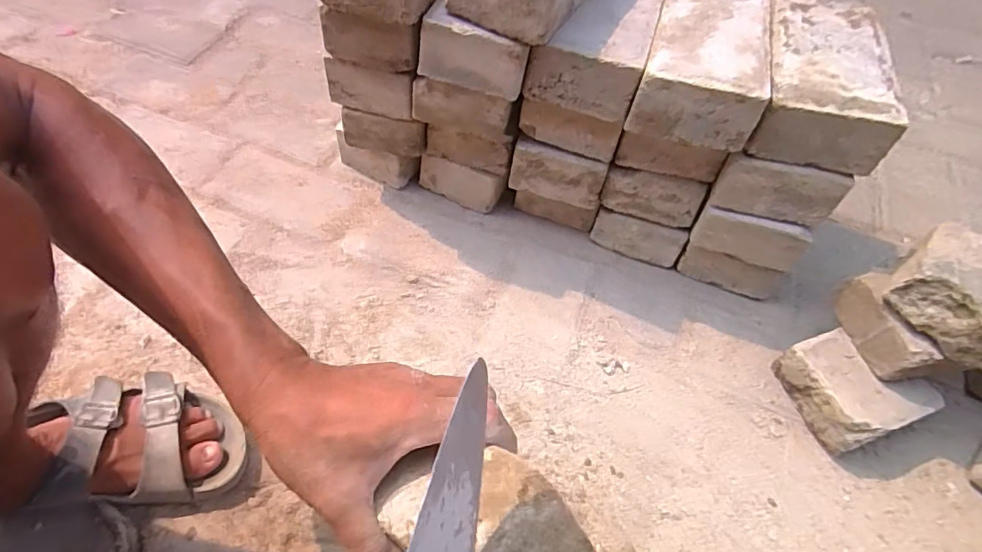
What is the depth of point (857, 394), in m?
0.52
